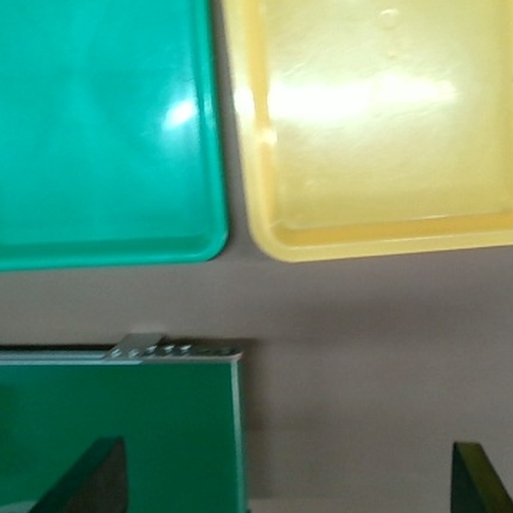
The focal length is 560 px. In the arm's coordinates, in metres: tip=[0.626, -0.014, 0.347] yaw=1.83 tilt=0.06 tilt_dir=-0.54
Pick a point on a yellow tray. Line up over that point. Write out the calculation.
Yellow tray: pixel (393, 30)
Spot straight below the gripper: (330, 259)
Gap right in the picture ≈ 0.055 m
Gap up in the picture ≈ 0.196 m
Picture right, in the arm's axes = (cos(yaw), sin(yaw)) = (cos(1.83), sin(1.83)) = (-0.256, 0.967)
Picture up, in the arm's axes = (-sin(yaw), cos(yaw)) = (-0.967, -0.256)
Move = gap right * picture right + gap up * picture up = 0.055 * (-0.256, 0.967) + 0.196 * (-0.967, -0.256) = (-0.204, 0.003) m
Target = tip + move = (0.626, -0.014) + (-0.204, 0.003) = (0.422, -0.011) m
Length of the move = sqrt((-0.204)^2 + 0.003^2) = 0.204 m
Lined up to begin with (within 0.02 m)? 0.204 >= 0.02, so no
